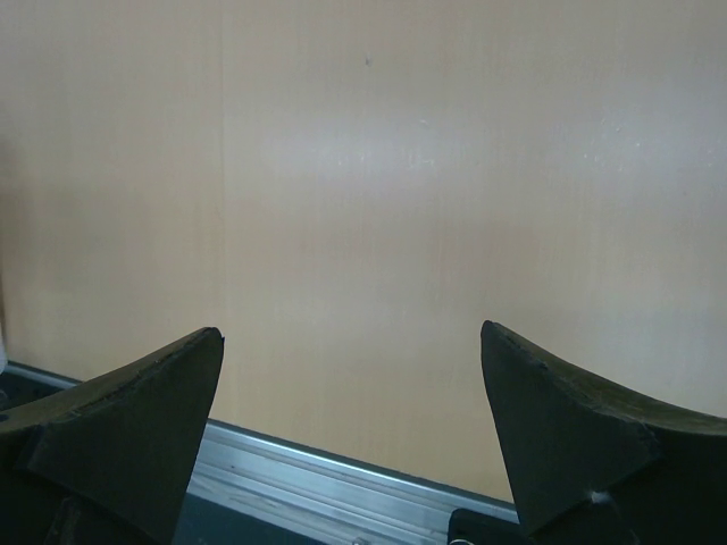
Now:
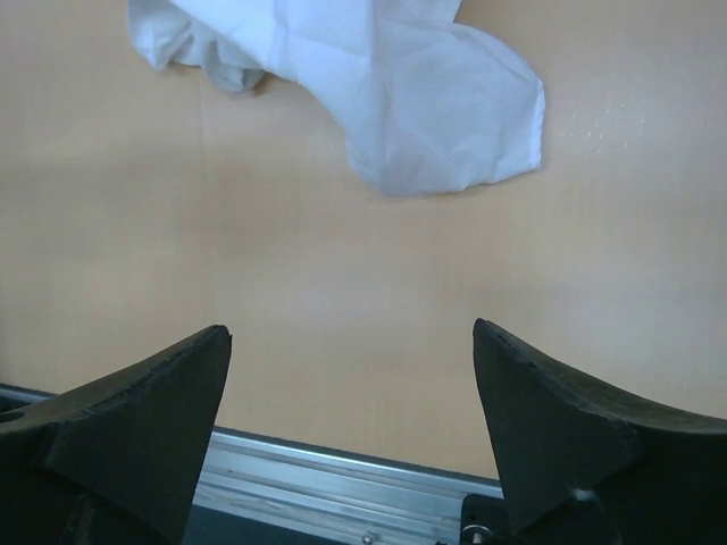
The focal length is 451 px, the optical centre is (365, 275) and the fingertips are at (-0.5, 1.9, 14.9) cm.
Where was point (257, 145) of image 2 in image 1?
[272, 157]
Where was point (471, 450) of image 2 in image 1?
[462, 463]
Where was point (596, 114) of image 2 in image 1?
[593, 136]
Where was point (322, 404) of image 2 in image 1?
[322, 408]
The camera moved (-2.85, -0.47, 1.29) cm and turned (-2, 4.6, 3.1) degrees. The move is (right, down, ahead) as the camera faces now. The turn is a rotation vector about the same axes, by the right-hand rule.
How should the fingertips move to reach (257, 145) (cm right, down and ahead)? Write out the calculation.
Same point in image 1: (272, 157)
Lens distortion: small
Without the rotation = (272, 157) rotated by (2, -4.6, -3.1) degrees = (225, 144)
Shift in x = 225 - 257 = -32 px
Pixels from centre = 225 - 365 = -140 px
Depth = (focal length × move right - pixels from centre × move ahead) / shift = (451 × (-2.85) - (-140) × 1.29) / (-32) = (-1285.35 - (-180.6)) / (-32) = -1104.75 / (-32) = 34.5 cm
Right of the camera = (x - centre x) × depth / focal length = (257 - 365) × 34.5 / 451 = -8.3 cm
Down from the camera = (y - centre y) × depth / focal length = (145 - 275) × 34.5 / 451 = -9.9 cm
From the fingertips = (right, down, depth) - fingertips = (-8.3, -9.9, 34.5) - (-0.5, 1.9, 14.9) = (-7.8, -11.8, 19.6) cm
Between the fingers? no
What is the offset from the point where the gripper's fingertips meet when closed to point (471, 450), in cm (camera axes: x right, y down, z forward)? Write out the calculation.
Same point in image 1: (462, 463)
Lens distortion: small
Without the rotation = (462, 463) rotated by (2, -4.6, -3.1) degrees = (433, 438)
Shift in x = 433 - 471 = -38 px
Pixels from centre = 433 - 365 = 68 px
Depth = (focal length × move right - pixels from centre × move ahead) / shift = (451 × (-2.85) - 68 × 1.29) / (-38) = (-1285.35 - 87.72) / (-38) = -1373.07 / (-38) = 36.1 cm
Right of the camera = (x - centre x) × depth / focal length = (471 - 365) × 36.1 / 451 = 8.5 cm
Down from the camera = (y - centre y) × depth / focal length = (450 - 275) × 36.1 / 451 = 14.0 cm
From the fingertips = (right, down, depth) - fingertips = (8.5, 14.0, 36.1) - (-0.5, 1.9, 14.9) = (9.0, 12.1, 21.2) cm
Between the fingers? no
